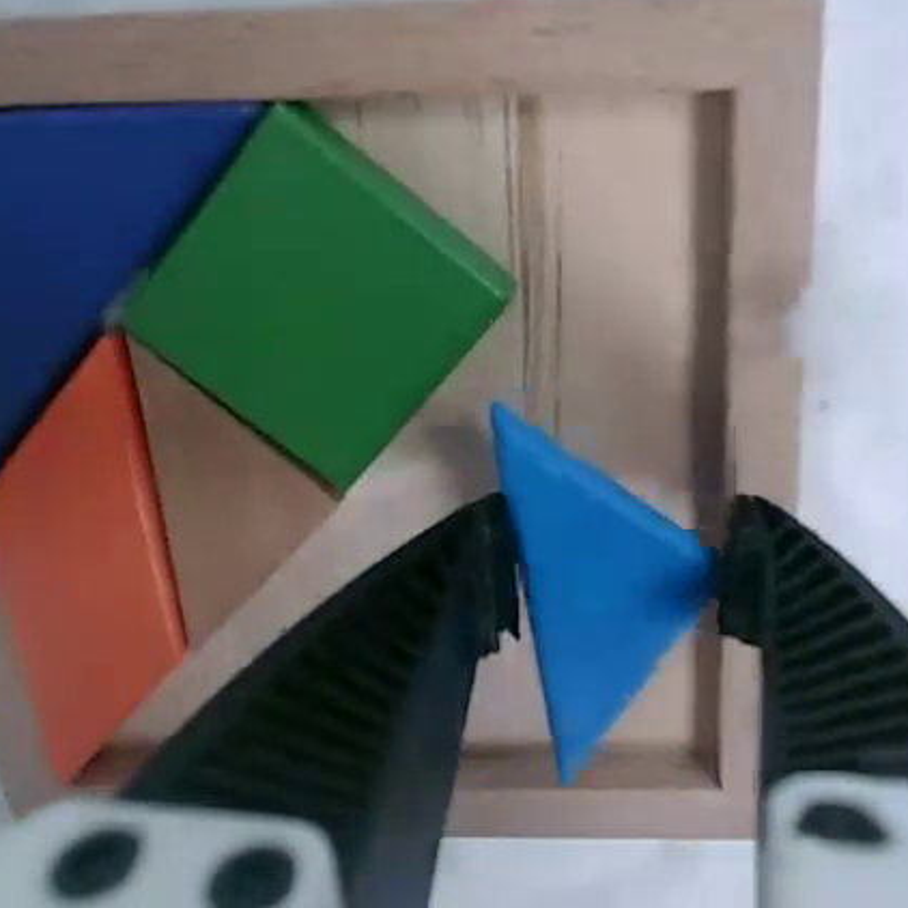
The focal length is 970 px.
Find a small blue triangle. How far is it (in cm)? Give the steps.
Pixel: (594, 586)
Opposite edges: (527, 595), (713, 559)
Apparent span = sqrt((713 - 527)^2 + (595 - 559)^2) = 189 px
Real span ≈ 2.3 cm
Depth = focal length * real span / apparent span = 970 * 2.3 / 189 = 11.8 cm
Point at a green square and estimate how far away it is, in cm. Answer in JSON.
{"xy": [315, 295], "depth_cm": 11.9}
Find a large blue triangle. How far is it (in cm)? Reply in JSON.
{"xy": [24, 220], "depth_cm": 12.0}
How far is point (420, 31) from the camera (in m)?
0.11
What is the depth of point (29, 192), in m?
0.12
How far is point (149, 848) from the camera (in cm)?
7.3
